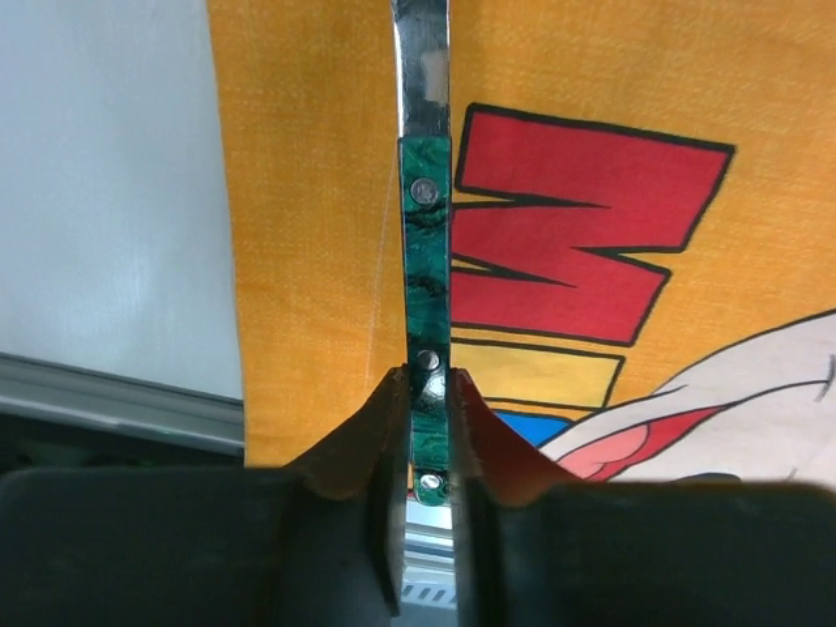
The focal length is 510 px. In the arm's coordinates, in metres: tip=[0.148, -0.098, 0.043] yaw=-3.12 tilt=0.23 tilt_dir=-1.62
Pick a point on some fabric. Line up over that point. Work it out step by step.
Fabric: pixel (645, 222)
Going straight down, the gripper lands at: (427, 380)
Offset right in the picture ≈ 0.068 m
Offset up in the picture ≈ 0.034 m
Picture right, in the arm's axes = (cos(yaw), sin(yaw)) = (cos(-3.12), sin(-3.12)) = (-1.000, -0.022)
Picture up, in the arm's axes = (-sin(yaw), cos(yaw)) = (0.022, -1.000)
Move = offset right · picture right + offset up · picture up = 0.068 · (-1.000, -0.022) + 0.034 · (0.022, -1.000) = (-0.067, -0.035) m
New position = tip + move = (0.148, -0.098) + (-0.067, -0.035) = (0.081, -0.133) m
Distance to move = √((-0.067)² + (-0.035)²) = 0.076 m
Lined up already (within 0.02 m)? 0.076 ≥ 0.02, so no
